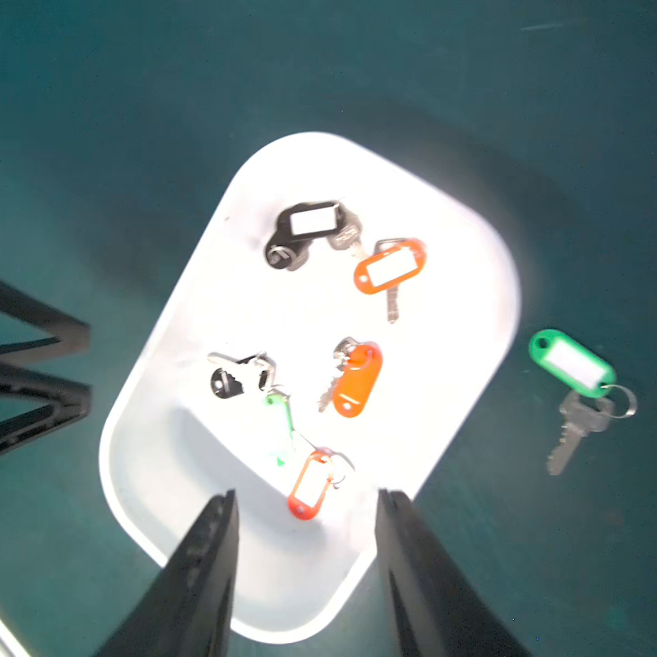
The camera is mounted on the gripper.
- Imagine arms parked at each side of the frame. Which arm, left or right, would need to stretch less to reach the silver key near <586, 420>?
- Right.
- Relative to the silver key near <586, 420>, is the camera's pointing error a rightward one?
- No.
